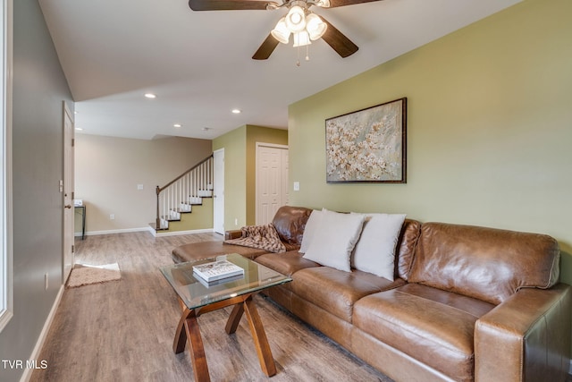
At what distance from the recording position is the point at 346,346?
69.9 inches

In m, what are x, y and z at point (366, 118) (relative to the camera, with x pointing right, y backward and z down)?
(0.86, -2.83, -0.77)

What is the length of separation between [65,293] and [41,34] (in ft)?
8.13

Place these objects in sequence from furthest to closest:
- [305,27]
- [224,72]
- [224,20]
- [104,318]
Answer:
[224,72]
[104,318]
[224,20]
[305,27]

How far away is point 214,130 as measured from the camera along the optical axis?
18.8 ft

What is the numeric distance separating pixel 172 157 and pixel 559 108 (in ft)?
23.4

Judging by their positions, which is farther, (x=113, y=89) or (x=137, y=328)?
(x=113, y=89)

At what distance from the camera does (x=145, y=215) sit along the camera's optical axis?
677 centimetres

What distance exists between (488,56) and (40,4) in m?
3.19

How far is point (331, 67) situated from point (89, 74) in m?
2.59

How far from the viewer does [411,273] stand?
6.84 ft

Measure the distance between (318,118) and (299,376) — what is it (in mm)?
2851

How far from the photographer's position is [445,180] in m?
2.26

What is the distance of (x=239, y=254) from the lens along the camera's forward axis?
2645mm

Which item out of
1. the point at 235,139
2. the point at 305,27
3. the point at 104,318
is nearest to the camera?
the point at 305,27

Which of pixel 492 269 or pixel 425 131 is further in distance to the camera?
pixel 425 131

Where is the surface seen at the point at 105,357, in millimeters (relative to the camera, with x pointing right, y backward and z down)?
(-1224, -1812, 1129)

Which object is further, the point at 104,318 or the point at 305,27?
the point at 104,318

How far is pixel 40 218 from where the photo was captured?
1.96 m

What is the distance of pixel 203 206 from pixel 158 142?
2.05 m

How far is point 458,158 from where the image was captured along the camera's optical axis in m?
2.18

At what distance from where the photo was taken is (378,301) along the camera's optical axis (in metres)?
1.65

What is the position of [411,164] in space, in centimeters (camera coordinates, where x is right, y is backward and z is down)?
(117, -249, -25)
